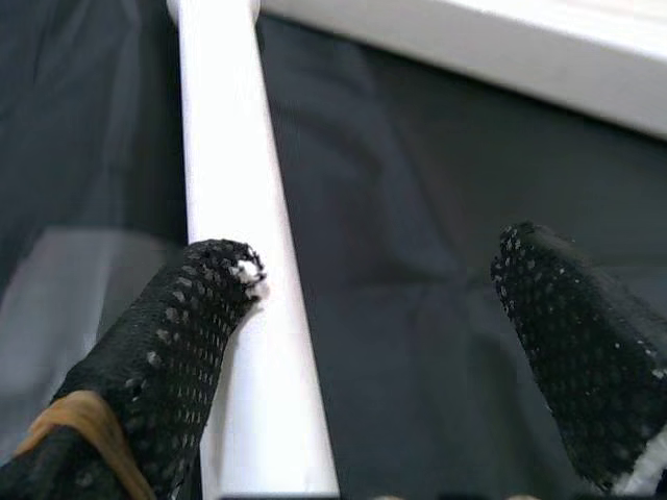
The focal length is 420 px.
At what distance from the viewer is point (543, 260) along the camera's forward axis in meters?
0.079

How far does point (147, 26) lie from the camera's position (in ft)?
0.748

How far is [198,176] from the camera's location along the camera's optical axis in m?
0.122

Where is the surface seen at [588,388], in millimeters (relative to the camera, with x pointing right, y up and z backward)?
(40, -23, -66)

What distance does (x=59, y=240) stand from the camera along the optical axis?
148 mm

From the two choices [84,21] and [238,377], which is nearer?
[238,377]

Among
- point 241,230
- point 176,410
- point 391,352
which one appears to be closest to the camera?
point 176,410

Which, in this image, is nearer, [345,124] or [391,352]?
[391,352]

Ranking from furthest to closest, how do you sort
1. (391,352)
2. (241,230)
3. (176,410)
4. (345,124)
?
1. (345,124)
2. (391,352)
3. (241,230)
4. (176,410)

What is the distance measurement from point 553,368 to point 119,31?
0.264 m

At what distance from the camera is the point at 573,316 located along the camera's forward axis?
0.069m

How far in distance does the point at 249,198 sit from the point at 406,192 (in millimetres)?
98

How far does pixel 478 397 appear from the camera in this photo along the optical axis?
14.3 cm

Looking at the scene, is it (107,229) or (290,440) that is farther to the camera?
(107,229)

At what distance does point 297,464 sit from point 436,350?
0.083 metres

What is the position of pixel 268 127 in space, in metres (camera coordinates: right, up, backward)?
(-0.022, 0.038, -0.140)

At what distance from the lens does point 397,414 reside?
13.6cm

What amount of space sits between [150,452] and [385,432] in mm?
87

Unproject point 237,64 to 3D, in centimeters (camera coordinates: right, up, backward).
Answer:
(-3.4, 6.1, -14.4)

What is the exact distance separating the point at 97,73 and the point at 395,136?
0.512 feet

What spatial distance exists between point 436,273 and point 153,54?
178mm

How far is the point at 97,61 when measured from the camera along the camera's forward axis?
0.220 metres

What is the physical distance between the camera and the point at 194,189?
0.121 metres
